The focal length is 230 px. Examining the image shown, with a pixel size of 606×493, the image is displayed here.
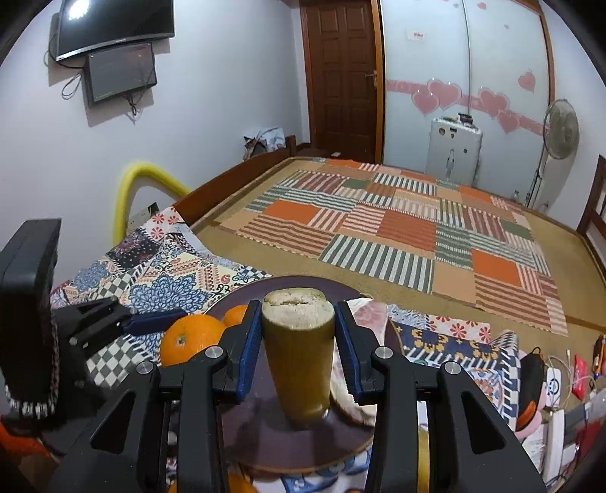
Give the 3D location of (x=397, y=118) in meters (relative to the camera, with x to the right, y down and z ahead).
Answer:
(0.813, -1.072, 1.537)

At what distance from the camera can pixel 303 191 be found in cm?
90.5

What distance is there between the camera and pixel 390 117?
1.561 metres

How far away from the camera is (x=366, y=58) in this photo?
5.528ft

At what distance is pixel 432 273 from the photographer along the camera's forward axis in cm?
51.3

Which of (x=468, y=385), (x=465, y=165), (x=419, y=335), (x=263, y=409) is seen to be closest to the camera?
(x=468, y=385)

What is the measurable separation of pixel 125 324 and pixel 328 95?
8.916 feet

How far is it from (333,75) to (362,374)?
272.8cm

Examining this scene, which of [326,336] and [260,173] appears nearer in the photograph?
[326,336]

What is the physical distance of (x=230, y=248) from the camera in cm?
65.3

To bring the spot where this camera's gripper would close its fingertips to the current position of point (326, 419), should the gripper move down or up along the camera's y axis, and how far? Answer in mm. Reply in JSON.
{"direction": "down", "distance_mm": 92}

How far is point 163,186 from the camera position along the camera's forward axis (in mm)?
1211

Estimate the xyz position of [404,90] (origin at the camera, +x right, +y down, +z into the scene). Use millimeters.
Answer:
(847, -1257, 1360)

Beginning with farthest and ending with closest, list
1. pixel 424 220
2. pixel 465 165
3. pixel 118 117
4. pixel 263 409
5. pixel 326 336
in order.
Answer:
pixel 465 165
pixel 118 117
pixel 424 220
pixel 263 409
pixel 326 336

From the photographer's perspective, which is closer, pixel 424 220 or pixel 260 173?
pixel 424 220

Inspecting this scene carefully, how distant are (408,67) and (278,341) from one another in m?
2.030

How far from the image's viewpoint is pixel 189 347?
139mm

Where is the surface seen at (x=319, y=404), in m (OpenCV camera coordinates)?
(0.016, 0.099, 0.129)

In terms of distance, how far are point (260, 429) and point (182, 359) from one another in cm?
8.1

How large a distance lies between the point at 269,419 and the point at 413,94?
6.669 feet

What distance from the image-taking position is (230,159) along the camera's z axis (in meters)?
1.687

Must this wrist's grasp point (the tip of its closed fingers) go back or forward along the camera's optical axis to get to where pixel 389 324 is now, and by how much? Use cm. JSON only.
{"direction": "forward", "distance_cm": 6.5}

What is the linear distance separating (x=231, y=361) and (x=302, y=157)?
1.317 metres

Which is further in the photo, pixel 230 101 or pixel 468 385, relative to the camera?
pixel 230 101

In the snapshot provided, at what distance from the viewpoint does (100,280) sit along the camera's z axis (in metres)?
0.399

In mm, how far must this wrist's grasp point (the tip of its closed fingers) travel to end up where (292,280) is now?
125

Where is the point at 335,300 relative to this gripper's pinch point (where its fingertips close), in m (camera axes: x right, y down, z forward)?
(0.038, 0.012, 0.102)
